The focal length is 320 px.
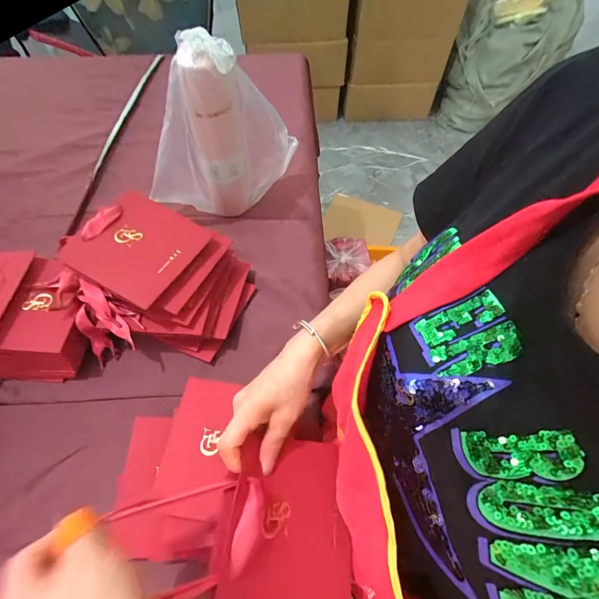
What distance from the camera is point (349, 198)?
6.570ft

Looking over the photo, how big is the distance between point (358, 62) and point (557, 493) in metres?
2.61

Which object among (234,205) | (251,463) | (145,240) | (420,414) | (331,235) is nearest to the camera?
(420,414)

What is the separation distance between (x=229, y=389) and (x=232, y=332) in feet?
0.33

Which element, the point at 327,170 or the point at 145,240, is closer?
the point at 145,240

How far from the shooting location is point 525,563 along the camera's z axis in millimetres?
120

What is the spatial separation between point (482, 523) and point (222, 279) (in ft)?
1.33

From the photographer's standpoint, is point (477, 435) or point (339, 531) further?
point (339, 531)

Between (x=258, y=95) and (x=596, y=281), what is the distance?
461 mm

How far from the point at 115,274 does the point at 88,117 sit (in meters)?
0.79

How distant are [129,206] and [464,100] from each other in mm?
2608

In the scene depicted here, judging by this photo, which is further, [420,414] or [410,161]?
[410,161]

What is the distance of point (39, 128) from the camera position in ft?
3.27

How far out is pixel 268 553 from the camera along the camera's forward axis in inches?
10.95

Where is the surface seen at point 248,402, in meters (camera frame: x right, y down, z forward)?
(-0.046, 0.093, 0.293)

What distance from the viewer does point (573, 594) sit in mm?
110

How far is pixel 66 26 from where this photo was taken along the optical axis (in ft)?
6.20

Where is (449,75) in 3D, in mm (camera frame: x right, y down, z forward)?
(1022, -1527, 2213)

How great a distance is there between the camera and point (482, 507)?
0.450 ft

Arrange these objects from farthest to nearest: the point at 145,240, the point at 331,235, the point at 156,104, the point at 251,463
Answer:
1. the point at 331,235
2. the point at 156,104
3. the point at 145,240
4. the point at 251,463

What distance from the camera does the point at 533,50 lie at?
2.01 meters

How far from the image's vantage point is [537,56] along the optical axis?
2.02m

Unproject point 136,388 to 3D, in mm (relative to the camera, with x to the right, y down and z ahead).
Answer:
(-225, 123, 445)
